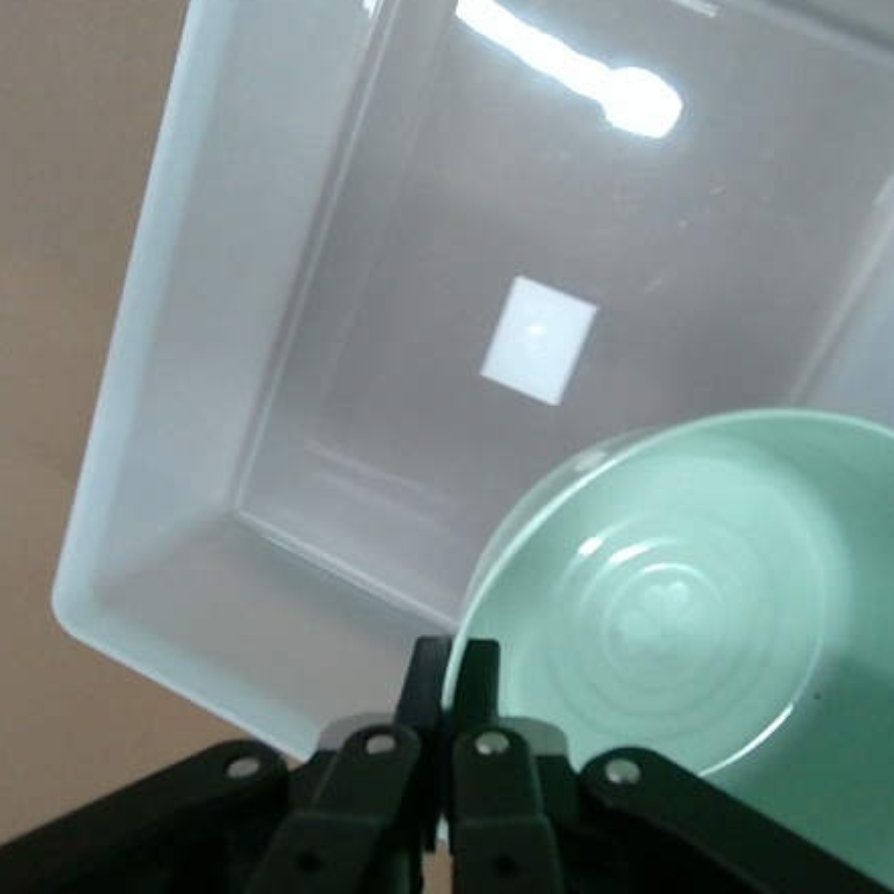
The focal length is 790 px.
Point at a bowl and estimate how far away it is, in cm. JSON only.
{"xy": [763, 611], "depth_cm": 19.4}
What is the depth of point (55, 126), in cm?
35.9
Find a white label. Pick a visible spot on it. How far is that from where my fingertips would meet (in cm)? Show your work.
Where the fingertips would meet: pixel (455, 713), depth ~ 16.4 cm
White label: pixel (540, 339), depth ~ 33.1 cm
Ahead = object depth - fingertip depth = 33.1 - 16.4 = 16.7 cm
Right of the fingertips ~ 2.5 cm
Down from the fingertips ~ -9.4 cm
Straight-line distance = sqrt(ahead**2 + right**2 + down**2) = sqrt(16.7**2 + 2.5**2 + (-9.4)**2) = 19.3 cm
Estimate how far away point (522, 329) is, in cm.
33.2
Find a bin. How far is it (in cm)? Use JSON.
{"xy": [234, 367], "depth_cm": 33.9}
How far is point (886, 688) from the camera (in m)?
0.177
